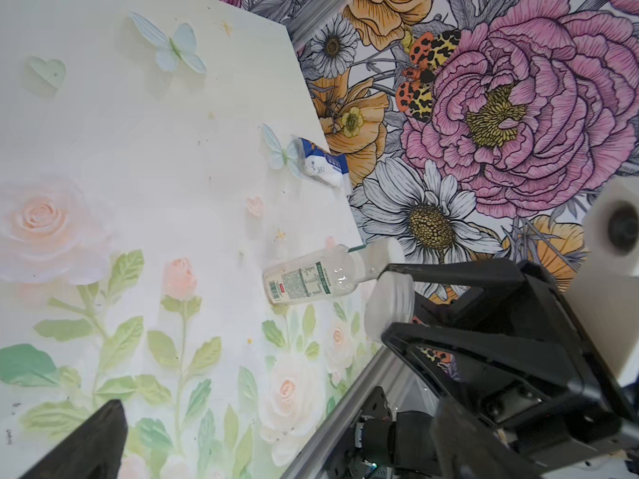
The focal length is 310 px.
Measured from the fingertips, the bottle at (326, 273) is 30.8 centimetres away.
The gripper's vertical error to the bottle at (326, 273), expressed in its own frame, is 12.7 centimetres down.
